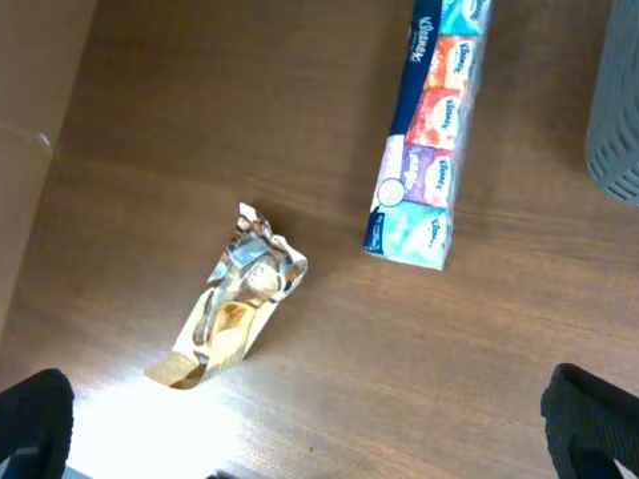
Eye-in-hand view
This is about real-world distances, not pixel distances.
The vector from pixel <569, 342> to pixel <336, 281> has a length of 229 millimeters.
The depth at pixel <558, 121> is 417 millimeters.
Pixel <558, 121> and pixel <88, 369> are 608 millimeters apart.
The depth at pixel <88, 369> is 545 millimeters.
